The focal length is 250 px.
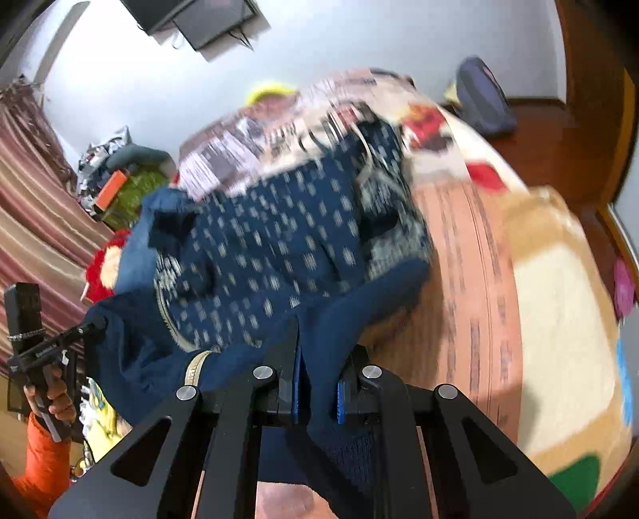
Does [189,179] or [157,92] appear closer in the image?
[189,179]

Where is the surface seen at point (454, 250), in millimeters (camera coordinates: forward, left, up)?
(236, -155, 15)

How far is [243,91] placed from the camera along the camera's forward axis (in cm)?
113.8

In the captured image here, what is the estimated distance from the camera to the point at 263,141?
23.38 inches

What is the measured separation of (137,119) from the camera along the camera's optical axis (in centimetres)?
116.8

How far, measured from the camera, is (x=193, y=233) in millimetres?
377

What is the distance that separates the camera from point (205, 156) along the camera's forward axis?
597 mm

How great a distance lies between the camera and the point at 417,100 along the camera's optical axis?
43.3cm

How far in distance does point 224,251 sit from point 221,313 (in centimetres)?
8.2

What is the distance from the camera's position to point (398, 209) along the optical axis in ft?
0.86

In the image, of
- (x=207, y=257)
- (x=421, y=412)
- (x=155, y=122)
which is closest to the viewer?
(x=421, y=412)

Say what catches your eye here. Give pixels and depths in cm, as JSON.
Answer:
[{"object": "printed bedspread", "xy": [471, 271], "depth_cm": 21.4}, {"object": "sweater", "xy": [271, 259], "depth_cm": 28.1}, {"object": "dark bag", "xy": [483, 100], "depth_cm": 82.5}]

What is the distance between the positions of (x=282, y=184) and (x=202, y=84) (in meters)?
1.33

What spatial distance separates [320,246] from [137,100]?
5.809 feet

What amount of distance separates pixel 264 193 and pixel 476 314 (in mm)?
326

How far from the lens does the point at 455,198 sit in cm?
26.2

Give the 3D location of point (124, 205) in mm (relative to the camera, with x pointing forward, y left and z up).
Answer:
(1243, 1237, 392)

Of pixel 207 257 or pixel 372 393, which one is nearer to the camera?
pixel 372 393
